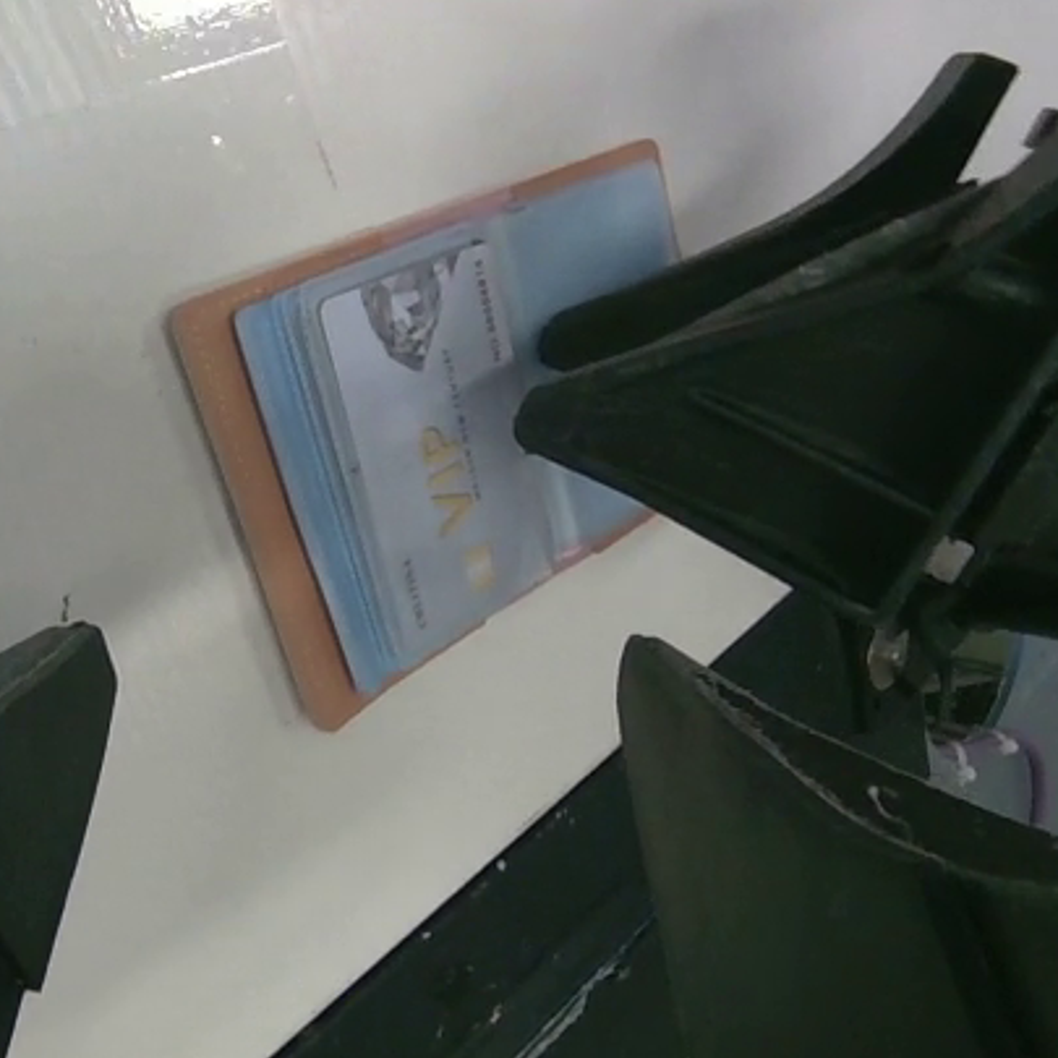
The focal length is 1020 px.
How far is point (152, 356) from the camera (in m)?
0.208
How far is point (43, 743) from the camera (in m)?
0.120
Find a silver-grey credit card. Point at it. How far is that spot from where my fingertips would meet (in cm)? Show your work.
Where the fingertips would meet: at (355, 629), depth ≈ 15.0 cm
Silver-grey credit card: at (424, 369), depth ≈ 23.5 cm
Forward = object depth − fingertip depth = 23.5 − 15.0 = 8.5 cm
Right of the fingertips ≈ 1.3 cm
Down from the fingertips ≈ -5.1 cm
Total distance = √(forward² + right² + down²) = √(8.5² + 1.3² + (-5.1)²) = 10.0 cm
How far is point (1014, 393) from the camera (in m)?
0.173
